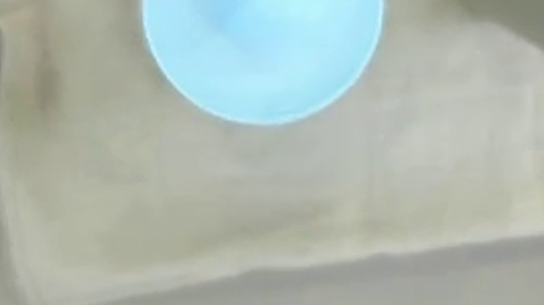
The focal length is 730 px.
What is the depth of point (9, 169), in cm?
37.7
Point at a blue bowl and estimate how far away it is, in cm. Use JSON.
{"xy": [261, 1], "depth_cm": 36.4}
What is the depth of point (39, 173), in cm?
38.9
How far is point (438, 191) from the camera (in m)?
0.428
